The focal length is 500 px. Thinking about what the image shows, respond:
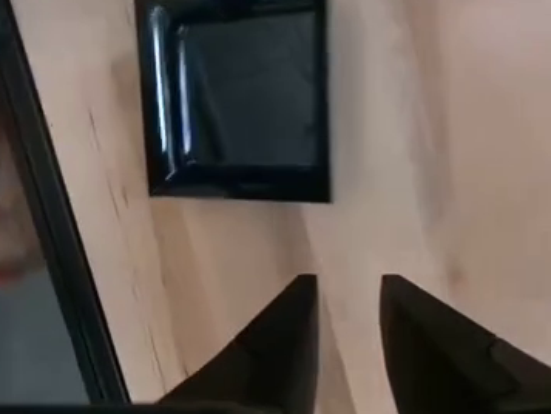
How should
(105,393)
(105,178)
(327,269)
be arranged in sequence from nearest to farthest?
(327,269)
(105,178)
(105,393)

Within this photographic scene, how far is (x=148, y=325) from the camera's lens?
0.193 metres

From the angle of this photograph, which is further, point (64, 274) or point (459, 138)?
point (64, 274)

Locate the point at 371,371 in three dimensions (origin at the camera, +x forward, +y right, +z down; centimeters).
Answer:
(15.8, 3.1, 5.3)

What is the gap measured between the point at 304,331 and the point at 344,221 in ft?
0.259

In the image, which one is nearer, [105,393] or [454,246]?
[454,246]

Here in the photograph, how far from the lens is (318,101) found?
5.61 inches

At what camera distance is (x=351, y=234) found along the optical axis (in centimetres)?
15.2

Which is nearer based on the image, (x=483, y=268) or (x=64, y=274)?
(x=483, y=268)

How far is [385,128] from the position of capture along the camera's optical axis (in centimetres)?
14.3

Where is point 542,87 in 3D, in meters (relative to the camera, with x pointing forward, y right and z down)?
(0.124, 0.069, -0.031)

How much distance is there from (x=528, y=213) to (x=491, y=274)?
2.0 centimetres

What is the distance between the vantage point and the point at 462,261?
14.0 centimetres

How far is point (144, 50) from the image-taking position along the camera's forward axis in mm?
156

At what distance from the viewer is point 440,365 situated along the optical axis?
6.8cm

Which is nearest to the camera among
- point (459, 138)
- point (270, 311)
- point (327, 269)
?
point (270, 311)

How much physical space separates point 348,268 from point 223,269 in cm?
4.5

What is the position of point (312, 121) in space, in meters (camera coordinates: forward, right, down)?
(0.145, 0.011, -0.025)

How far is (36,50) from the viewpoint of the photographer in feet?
0.632

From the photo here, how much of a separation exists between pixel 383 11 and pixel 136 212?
110 mm

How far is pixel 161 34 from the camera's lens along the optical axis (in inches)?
6.13

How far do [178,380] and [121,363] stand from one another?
2.7 centimetres

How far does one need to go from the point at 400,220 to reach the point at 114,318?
0.121m
